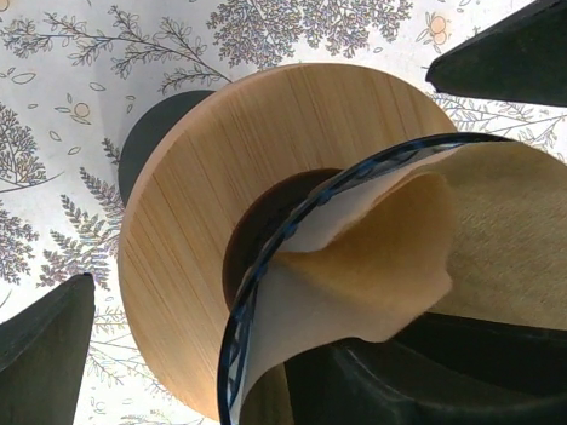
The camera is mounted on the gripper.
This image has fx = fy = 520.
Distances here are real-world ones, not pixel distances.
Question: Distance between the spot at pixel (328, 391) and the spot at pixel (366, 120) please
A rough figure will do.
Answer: 8 centimeters

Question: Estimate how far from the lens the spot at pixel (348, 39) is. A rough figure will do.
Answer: 30 centimeters

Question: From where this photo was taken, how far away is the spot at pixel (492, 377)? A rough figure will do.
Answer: 10 centimeters

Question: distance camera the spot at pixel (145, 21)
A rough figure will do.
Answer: 26 centimeters

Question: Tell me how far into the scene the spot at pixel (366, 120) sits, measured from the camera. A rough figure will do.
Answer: 16 centimeters

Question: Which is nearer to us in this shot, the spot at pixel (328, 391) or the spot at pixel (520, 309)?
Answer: The spot at pixel (328, 391)

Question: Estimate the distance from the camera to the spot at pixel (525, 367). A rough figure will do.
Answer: 10 centimeters

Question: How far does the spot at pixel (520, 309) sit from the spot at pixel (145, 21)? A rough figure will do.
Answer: 21 centimeters

